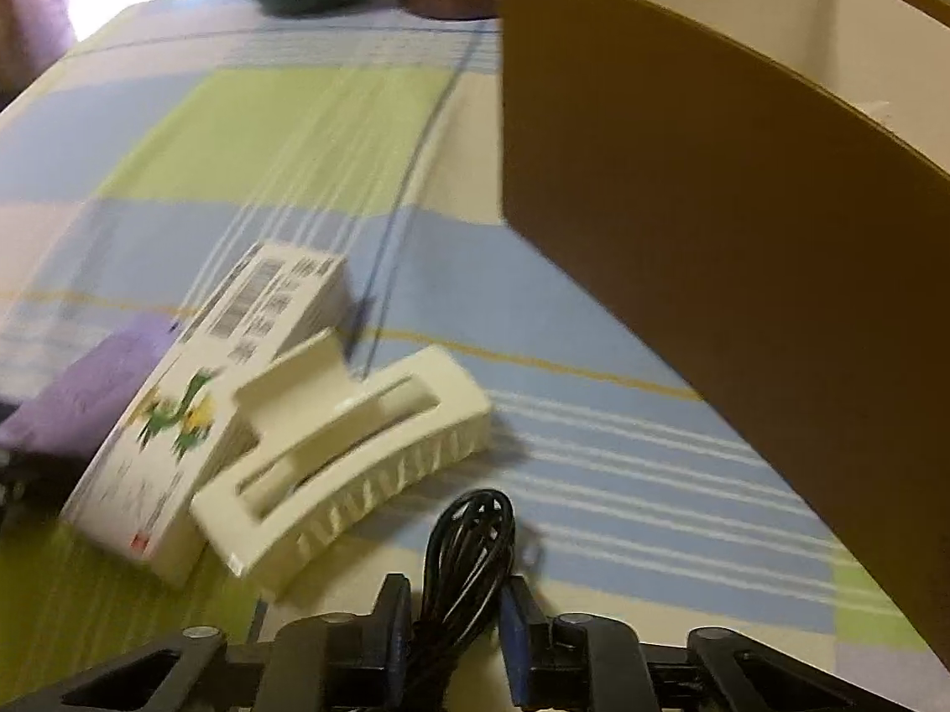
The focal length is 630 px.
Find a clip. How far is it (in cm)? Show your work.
Position in the image: (341, 442)
Edge pixels: (202, 530), (449, 354)
Size in the image = √((449 − 202)² + (530 − 354)²) = 303 px
True size ≈ 8.6 cm
Distance = focal length × true size / size in the image = 630 × 8.6 / 303 = 17.9 cm
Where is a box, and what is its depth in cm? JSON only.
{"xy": [178, 434], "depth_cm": 17.4}
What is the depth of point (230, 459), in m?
0.178
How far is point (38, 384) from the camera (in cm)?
21.7
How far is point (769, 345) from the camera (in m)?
0.161
